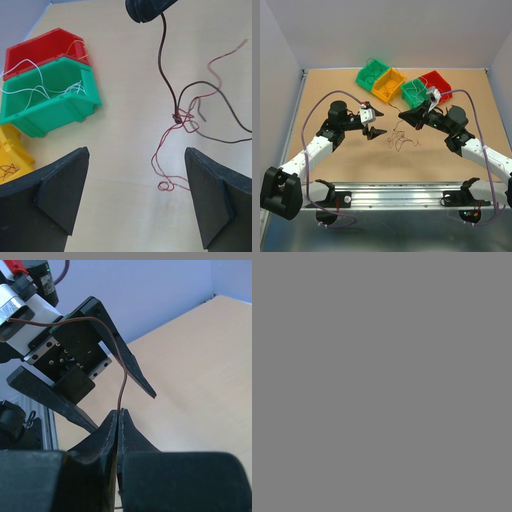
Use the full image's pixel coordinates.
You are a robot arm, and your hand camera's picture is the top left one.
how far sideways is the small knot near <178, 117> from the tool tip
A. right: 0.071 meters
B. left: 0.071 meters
A
